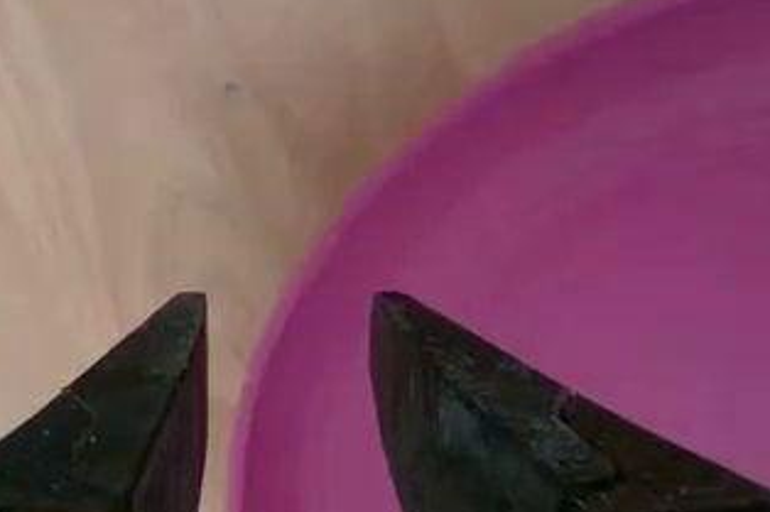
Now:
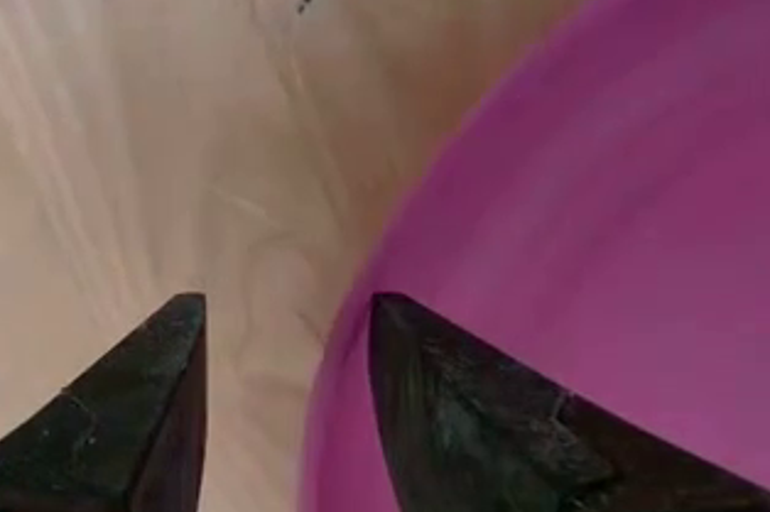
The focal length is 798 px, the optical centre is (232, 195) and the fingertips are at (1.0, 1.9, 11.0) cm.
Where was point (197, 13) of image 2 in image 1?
[145, 95]
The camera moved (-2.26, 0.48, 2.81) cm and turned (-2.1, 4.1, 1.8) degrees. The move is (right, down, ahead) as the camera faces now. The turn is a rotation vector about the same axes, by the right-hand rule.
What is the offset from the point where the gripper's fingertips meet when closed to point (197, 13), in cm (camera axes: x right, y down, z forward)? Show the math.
In image 1: (145, 95)
Lens distortion: small
Without the rotation = (145, 95) rotated by (2.1, -4.1, -1.8) degrees = (82, 68)
Shift in x = 82 - 197 = -115 px
Pixels from centre = 82 - 232 = -150 px
Depth = (focal length * move right - pixels from centre * move ahead) / shift = (798 * (-2.26) - (-150) * 2.81) / (-115) = (-1803.48 - (-421.5)) / (-115) = -1381.98 / (-115) = 12.0 cm
Right of the camera = (x - centre x) * depth / focal length = (197 - 232) * 12.0 / 798 = -0.5 cm
Down from the camera = (y - centre y) * depth / focal length = (13 - 195) * 12.0 / 798 = -2.7 cm
Offset = (right, down, depth) - fingertips = (-0.5, -2.7, 12.0) - (1.0, 1.9, 11.0) = (-1.5, -4.6, 1.0) cm
Would the fingertips close on that exact spot? no
